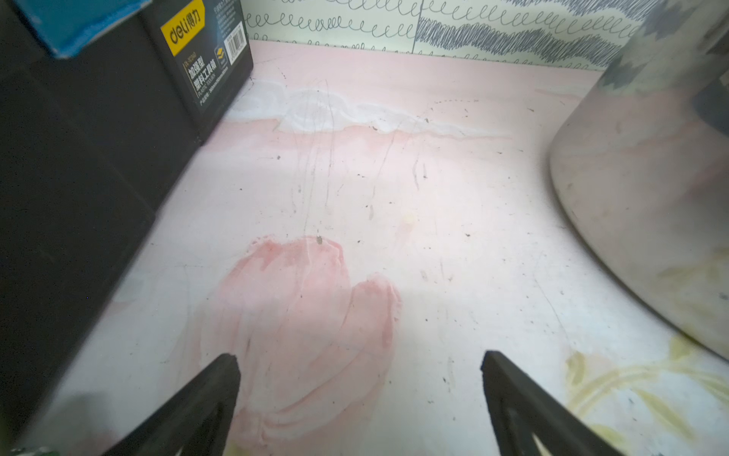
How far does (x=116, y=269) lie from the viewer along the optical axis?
0.484 feet

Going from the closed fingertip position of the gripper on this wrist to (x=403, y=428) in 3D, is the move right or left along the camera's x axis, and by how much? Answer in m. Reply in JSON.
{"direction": "right", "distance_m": 0.021}

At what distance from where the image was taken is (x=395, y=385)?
0.13m

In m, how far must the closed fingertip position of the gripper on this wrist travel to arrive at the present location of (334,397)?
0.05

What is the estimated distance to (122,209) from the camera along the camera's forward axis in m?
0.14

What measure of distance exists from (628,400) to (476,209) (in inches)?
5.08

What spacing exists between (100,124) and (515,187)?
274 millimetres

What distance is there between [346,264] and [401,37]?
34.1 cm

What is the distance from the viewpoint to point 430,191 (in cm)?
20.9

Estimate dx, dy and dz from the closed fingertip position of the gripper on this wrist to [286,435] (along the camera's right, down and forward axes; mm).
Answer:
(-34, 43, 24)

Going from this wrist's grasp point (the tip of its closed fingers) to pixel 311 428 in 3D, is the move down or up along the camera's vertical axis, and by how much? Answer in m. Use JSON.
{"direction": "down", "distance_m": 0.041}

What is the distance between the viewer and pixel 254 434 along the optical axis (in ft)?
0.39

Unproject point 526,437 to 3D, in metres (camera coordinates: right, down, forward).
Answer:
(0.052, 0.062, 0.079)

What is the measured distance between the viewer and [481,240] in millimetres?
186

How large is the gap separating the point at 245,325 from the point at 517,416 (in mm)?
130

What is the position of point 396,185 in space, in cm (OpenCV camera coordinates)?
(3.1, -2.8, 21.0)

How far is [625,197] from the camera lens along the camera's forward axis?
15.6 cm

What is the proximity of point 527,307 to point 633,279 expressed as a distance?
0.07 metres

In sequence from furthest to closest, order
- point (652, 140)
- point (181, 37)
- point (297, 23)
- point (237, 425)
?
point (297, 23) → point (181, 37) → point (652, 140) → point (237, 425)

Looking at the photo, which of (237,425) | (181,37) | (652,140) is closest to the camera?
(237,425)

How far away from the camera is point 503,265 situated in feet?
0.58

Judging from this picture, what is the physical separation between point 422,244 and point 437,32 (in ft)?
1.06

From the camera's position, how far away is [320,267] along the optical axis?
6.53 inches

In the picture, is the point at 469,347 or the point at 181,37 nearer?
the point at 469,347

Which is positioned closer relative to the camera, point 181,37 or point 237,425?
point 237,425

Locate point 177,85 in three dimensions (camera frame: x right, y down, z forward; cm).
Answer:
(-12.3, -8.6, 17.3)

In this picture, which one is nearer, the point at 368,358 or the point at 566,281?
the point at 368,358
